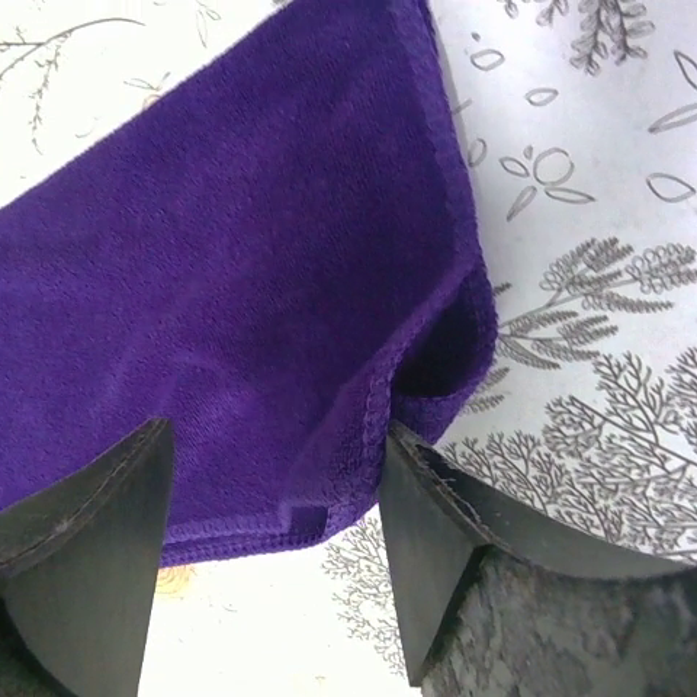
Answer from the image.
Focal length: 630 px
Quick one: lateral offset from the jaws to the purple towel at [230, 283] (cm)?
left: 1.3 centimeters
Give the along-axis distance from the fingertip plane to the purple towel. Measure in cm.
5.3 centimeters
